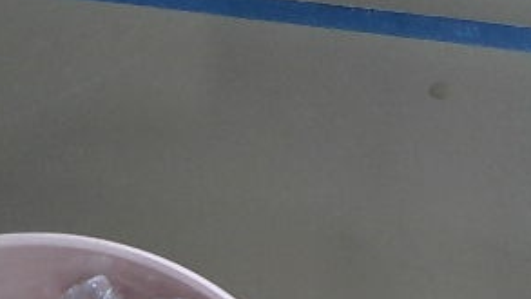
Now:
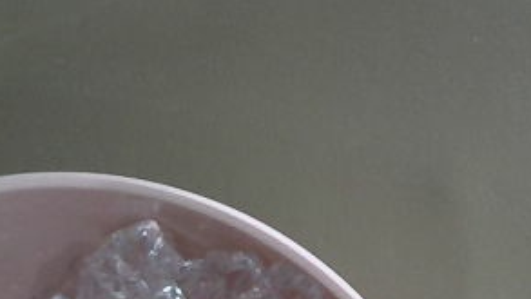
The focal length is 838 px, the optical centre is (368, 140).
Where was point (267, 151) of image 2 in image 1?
[203, 213]
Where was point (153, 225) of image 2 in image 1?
[102, 278]
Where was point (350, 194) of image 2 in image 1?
[276, 246]
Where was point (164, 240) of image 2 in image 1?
[113, 291]
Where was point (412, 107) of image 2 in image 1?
[324, 169]
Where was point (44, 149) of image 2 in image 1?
[13, 222]
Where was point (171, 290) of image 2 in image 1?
out of view
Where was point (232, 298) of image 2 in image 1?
out of view
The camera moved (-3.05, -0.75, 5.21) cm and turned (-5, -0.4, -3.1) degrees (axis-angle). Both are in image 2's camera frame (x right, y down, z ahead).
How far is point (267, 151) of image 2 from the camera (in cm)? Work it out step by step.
In image 1: (203, 213)
Lens distortion: small
Without the rotation = (203, 213) rotated by (5, 0.4, 3.1) degrees = (208, 131)
Parallax in x = 208 − 267 = -59 px
Pixels from centre = 208 − 368 = -160 px
Depth = (focal length × move right − pixels from centre × move ahead) / parallax = (838 × (-3.05) − (-160) × 5.21) / (-59) = (-2555.9 − (-833.6)) / (-59) = -1722.3 / (-59) = 29.2 cm
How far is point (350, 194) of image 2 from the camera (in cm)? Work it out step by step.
In image 1: (276, 246)
Lens distortion: small
Without the rotation = (276, 246) rotated by (5, 0.4, 3.1) degrees = (279, 167)
Parallax in x = 279 − 350 = -71 px
Pixels from centre = 279 − 368 = -89 px
Depth = (focal length × move right − pixels from centre × move ahead) / parallax = (838 × (-3.05) − (-89) × 5.21) / (-71) = (-2555.9 − (-463.69)) / (-71) = -2092.21 / (-71) = 29.5 cm
